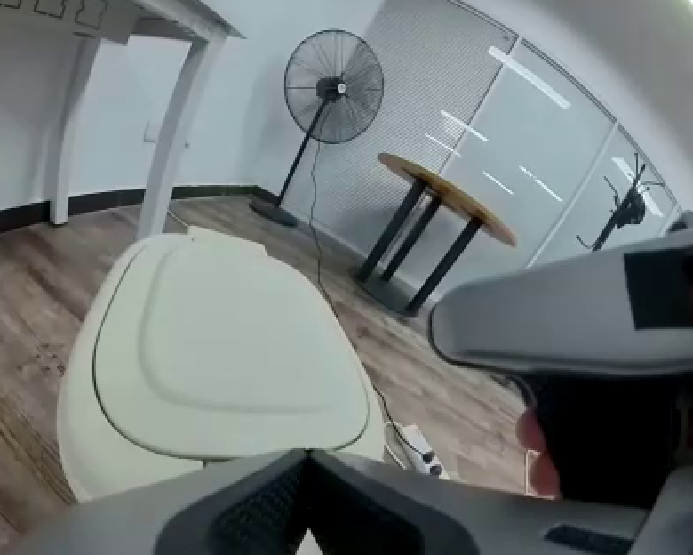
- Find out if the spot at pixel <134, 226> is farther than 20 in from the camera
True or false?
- true
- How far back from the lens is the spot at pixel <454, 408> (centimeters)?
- 104.6 cm
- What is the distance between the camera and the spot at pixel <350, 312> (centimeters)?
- 129.4 cm
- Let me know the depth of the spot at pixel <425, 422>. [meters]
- 0.859 m
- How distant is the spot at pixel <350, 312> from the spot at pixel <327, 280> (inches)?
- 10.9 in
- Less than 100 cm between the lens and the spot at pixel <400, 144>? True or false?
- false
